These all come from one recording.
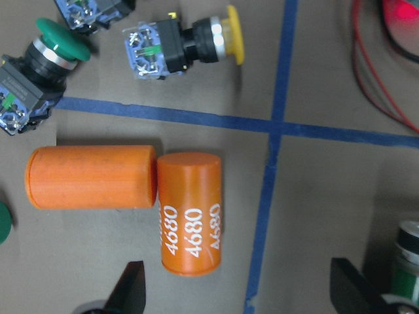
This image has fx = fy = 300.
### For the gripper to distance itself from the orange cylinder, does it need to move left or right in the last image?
right

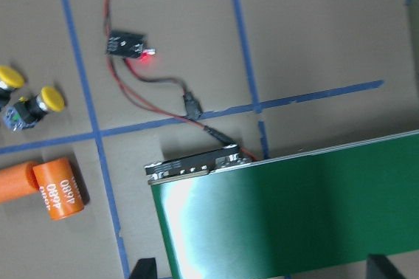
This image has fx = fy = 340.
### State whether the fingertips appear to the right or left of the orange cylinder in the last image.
right

